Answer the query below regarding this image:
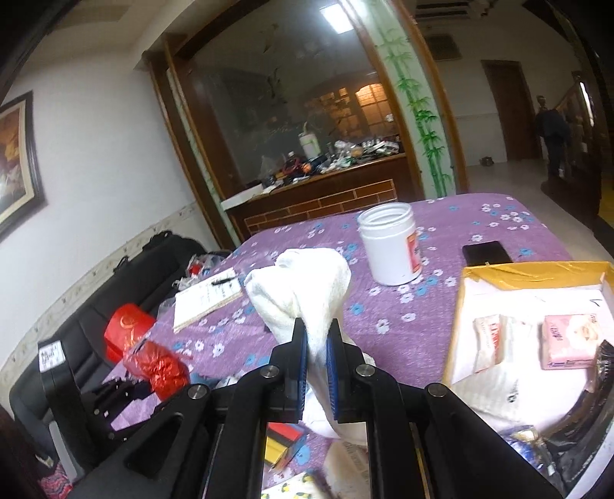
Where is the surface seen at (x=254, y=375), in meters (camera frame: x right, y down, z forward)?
(-0.020, 0.039, 0.075)

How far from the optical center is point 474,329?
0.673 feet

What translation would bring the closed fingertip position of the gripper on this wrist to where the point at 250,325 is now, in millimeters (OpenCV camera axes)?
(-105, 65, 247)

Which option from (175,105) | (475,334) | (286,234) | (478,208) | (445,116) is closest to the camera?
(475,334)

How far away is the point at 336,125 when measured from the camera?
1.160 metres

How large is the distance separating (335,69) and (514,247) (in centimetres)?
125.0

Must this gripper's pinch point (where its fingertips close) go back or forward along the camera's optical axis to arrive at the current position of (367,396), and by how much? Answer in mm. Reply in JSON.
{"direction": "back", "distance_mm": 61}

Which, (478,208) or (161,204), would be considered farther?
(161,204)

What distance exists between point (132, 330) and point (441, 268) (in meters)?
1.053

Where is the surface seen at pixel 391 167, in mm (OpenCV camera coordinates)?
(386, -476, 1043)

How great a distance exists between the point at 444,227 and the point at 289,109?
1221 mm

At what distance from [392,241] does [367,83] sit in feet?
3.697

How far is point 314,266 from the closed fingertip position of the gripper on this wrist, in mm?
35

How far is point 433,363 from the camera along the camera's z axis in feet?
0.675

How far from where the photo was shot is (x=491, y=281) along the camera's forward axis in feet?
0.726

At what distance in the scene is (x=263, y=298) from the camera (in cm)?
13.1

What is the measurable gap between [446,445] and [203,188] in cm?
190.9

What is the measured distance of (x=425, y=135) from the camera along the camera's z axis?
3.323ft

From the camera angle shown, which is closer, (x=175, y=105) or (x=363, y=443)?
(x=363, y=443)

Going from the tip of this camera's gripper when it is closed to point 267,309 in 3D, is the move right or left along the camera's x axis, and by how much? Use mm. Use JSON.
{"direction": "left", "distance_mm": 26}

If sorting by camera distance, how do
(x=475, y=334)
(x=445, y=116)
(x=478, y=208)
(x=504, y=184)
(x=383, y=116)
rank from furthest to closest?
(x=504, y=184) → (x=383, y=116) → (x=445, y=116) → (x=478, y=208) → (x=475, y=334)

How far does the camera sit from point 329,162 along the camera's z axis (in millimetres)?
1218

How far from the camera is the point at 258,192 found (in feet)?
4.774

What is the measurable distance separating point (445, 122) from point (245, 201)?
4.149ft

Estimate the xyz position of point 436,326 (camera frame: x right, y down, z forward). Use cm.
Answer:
(14.7, 7.3, 24.6)

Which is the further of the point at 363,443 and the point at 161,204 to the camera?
the point at 161,204

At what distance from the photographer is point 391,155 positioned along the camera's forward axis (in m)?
1.035
